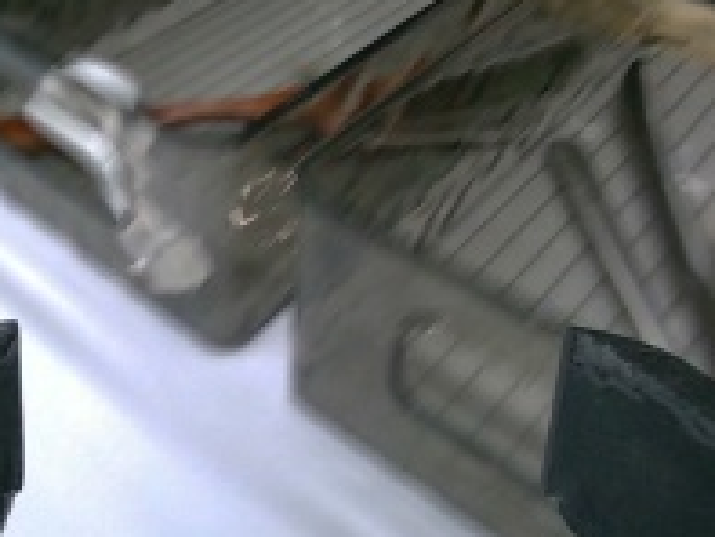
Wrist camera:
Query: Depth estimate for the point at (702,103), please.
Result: 33.4 cm
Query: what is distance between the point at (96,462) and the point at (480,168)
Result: 16.9 cm
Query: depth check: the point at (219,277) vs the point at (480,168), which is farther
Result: The point at (480,168)
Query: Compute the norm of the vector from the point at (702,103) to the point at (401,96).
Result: 16.4 cm
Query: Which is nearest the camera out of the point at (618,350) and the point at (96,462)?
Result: The point at (618,350)
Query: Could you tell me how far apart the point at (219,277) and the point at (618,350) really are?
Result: 13.6 cm
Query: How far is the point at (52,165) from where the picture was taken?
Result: 23.5 cm
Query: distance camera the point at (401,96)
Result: 22.2 cm
